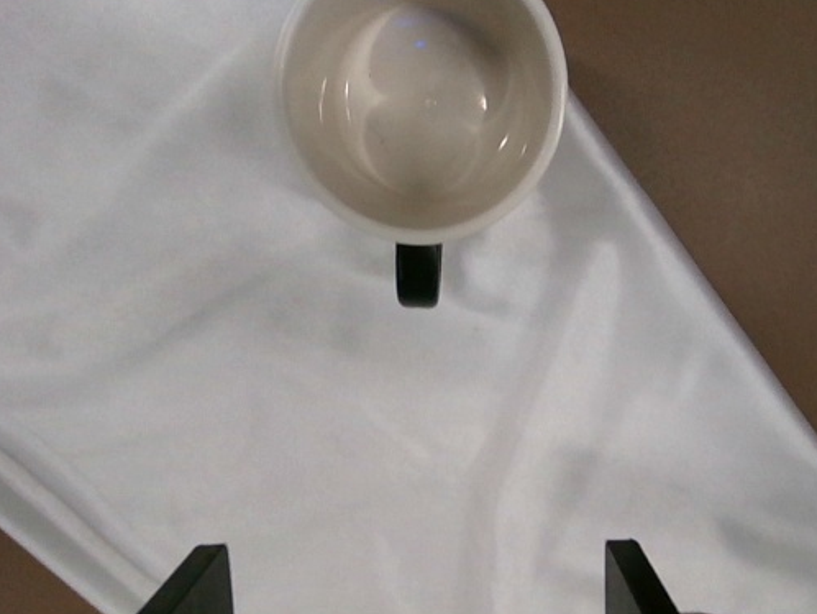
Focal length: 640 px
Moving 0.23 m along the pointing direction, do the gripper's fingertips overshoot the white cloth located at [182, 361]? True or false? true
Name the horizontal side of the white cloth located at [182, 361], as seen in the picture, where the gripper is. right
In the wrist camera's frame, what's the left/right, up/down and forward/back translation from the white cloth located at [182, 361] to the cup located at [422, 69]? right by 0.120 m / up by 0.130 m / back by 0.034 m
